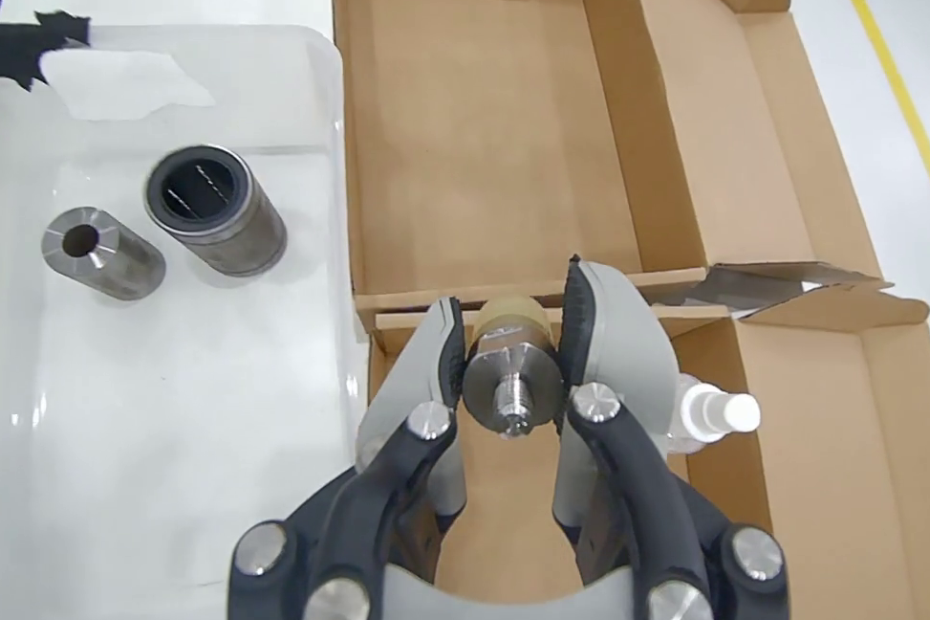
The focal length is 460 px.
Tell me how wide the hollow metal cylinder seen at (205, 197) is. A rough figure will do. 5 centimetres.
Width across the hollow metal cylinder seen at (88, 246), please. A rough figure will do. 4 centimetres.
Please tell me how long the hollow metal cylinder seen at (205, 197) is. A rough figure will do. 8 centimetres.
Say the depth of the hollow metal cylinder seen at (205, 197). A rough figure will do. 25 centimetres.
